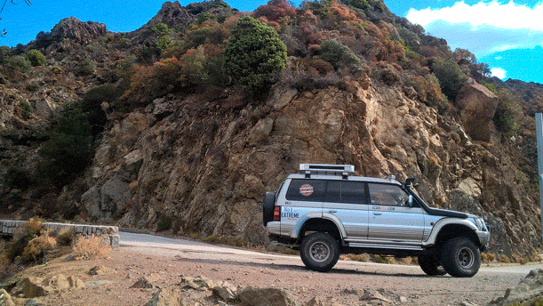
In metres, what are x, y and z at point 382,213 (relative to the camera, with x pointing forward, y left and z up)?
(10.06, -2.59, -1.42)

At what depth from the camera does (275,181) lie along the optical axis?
21.2 meters

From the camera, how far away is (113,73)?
47976 mm

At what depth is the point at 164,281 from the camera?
7346 millimetres

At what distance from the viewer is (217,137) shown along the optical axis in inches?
1002

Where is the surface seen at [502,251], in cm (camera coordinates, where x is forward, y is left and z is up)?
(2518, -1329, -565)

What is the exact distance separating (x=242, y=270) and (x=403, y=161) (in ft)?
54.2

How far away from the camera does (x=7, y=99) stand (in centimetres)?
4082

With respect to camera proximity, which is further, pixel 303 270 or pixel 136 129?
pixel 136 129

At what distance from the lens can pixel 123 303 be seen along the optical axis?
236 inches

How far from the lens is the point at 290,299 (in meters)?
5.67

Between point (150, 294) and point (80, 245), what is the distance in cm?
470

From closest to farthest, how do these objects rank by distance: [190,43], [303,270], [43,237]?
[303,270] → [43,237] → [190,43]

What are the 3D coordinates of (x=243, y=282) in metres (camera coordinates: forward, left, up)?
(7.51, 0.50, -2.30)

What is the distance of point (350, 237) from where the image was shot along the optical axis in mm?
10027

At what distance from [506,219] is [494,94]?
9819mm

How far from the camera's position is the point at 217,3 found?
6698cm

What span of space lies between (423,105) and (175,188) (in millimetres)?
16806

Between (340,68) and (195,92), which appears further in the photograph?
(195,92)

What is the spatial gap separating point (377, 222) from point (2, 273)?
1080 cm

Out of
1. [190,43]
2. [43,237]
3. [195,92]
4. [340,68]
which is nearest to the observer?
[43,237]

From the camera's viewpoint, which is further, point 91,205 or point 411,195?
point 91,205

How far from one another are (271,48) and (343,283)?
1869 centimetres
